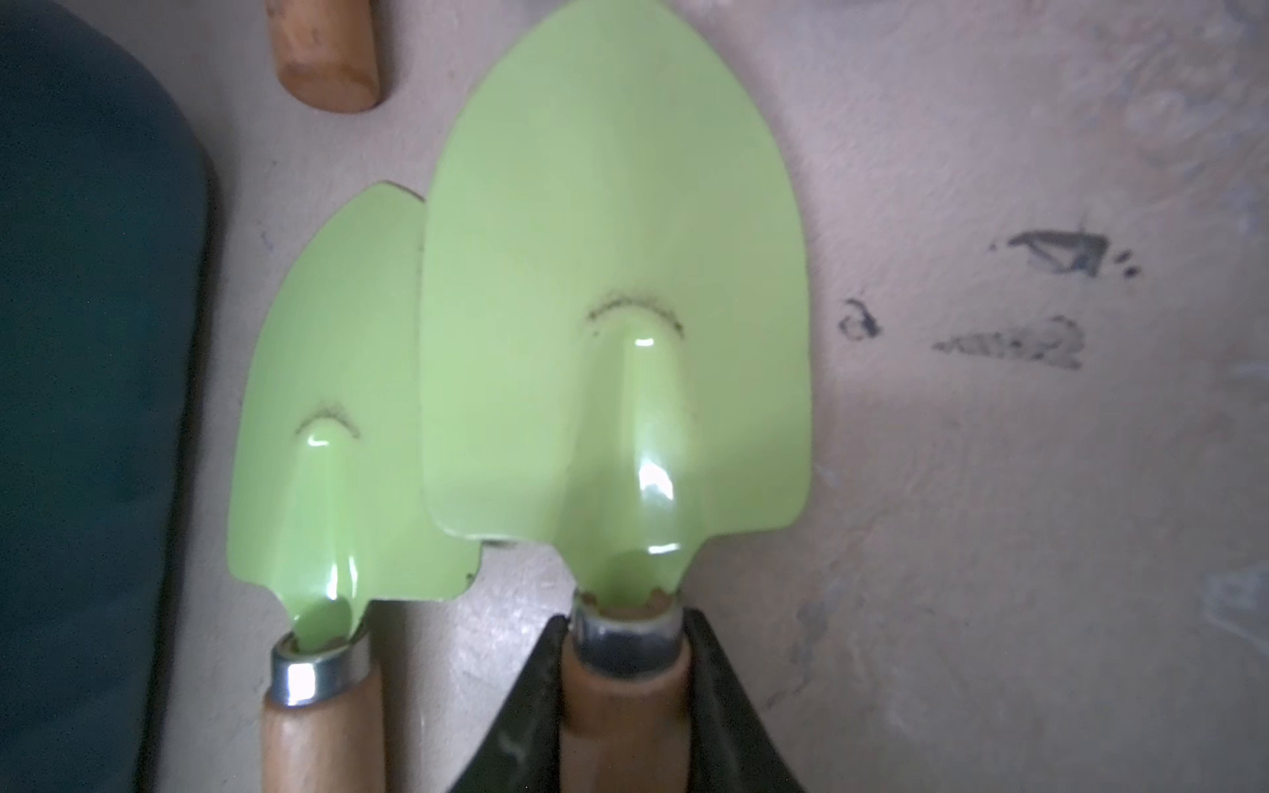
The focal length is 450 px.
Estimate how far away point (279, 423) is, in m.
0.107
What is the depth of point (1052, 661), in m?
0.084
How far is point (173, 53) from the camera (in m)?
0.136
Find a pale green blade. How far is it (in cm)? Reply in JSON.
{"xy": [337, 538], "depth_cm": 10.0}
